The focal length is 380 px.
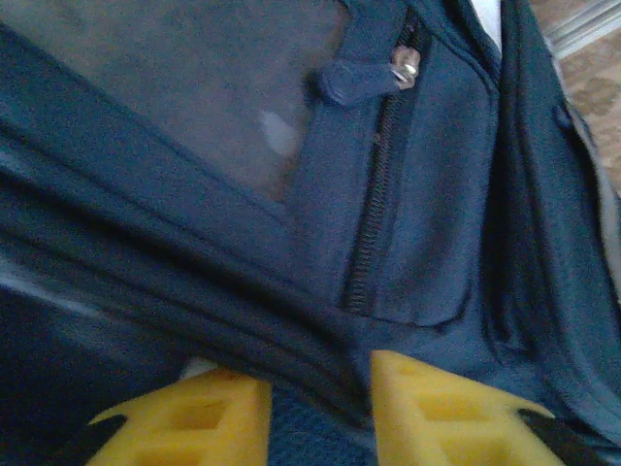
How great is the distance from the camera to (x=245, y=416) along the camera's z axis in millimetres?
66

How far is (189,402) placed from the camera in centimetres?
7.0

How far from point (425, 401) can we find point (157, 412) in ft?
0.160

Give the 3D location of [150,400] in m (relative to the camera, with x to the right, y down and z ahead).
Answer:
(-0.030, 0.031, 0.069)

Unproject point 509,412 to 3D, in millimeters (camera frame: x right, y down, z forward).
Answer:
(33, 30, 63)

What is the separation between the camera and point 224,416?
6.4 centimetres

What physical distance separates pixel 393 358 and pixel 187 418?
44 mm

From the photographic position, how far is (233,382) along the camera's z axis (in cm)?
7.5

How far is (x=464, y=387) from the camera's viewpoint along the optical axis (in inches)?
2.81

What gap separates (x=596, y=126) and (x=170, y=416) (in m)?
0.790

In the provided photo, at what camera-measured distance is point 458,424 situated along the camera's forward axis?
60 mm

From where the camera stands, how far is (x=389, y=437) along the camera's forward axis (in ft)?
0.226

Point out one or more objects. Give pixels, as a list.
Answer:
- backpack (427,194)

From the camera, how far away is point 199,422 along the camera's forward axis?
0.068 meters
